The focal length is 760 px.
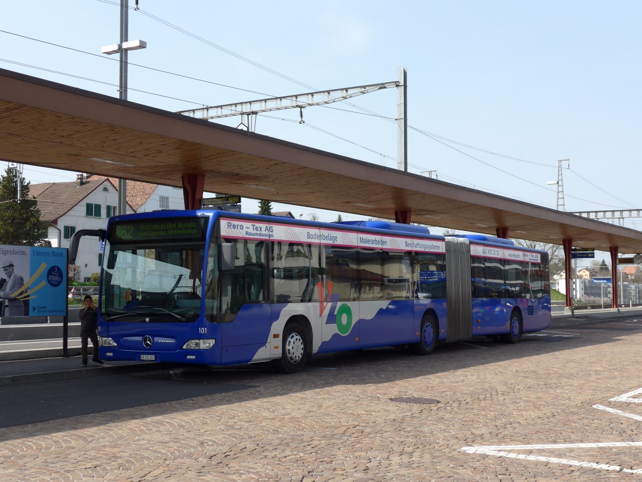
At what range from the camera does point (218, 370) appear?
15492 millimetres

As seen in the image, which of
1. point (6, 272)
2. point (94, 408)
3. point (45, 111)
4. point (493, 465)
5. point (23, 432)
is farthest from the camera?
point (6, 272)

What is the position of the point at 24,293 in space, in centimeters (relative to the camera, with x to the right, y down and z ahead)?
(-620, 109, 1596)

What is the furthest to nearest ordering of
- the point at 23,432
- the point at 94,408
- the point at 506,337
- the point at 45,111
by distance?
the point at 506,337 → the point at 45,111 → the point at 94,408 → the point at 23,432

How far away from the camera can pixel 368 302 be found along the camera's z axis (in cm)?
1700

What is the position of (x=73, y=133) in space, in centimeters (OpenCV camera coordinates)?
(-492, -213, 1515)

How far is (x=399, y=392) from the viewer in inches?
472

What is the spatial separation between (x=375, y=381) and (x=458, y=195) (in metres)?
14.5

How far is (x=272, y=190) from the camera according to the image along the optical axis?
80.4 ft

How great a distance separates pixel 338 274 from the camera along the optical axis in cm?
1608

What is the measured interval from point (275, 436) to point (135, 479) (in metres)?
2.26

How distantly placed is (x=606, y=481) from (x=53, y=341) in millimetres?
19702

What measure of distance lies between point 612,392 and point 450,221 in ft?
78.1

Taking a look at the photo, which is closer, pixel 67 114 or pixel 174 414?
pixel 174 414

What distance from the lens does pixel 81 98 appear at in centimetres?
1359

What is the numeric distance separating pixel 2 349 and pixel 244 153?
26.4ft

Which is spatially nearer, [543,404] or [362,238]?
[543,404]

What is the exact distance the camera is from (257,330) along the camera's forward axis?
13.7 meters

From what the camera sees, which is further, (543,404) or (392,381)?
(392,381)

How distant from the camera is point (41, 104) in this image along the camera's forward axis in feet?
42.4

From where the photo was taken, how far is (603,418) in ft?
31.8

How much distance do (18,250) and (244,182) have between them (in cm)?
776

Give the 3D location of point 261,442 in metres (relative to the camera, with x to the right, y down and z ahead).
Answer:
(-0.62, 2.10, 7.97)
